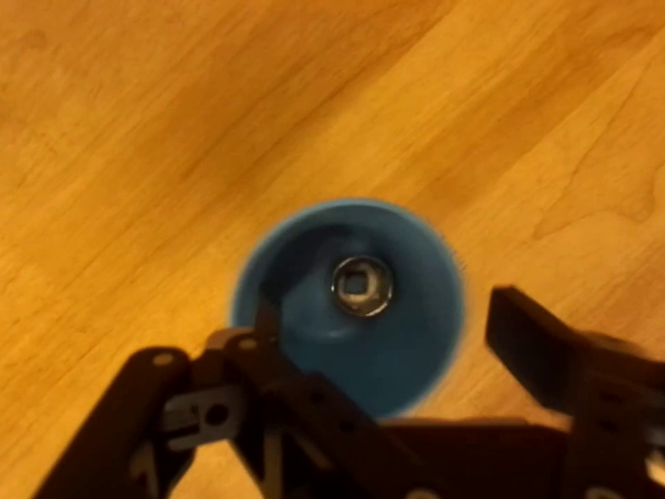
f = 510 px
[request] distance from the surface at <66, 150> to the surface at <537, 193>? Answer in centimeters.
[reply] 22.5 cm
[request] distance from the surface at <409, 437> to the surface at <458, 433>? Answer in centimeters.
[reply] 1.0 cm
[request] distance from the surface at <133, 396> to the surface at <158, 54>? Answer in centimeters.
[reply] 17.6 cm
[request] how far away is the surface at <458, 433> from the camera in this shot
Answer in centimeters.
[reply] 9.5 cm
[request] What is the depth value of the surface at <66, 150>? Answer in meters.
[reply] 0.227 m
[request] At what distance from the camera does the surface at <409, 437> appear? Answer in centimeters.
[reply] 9.0 cm
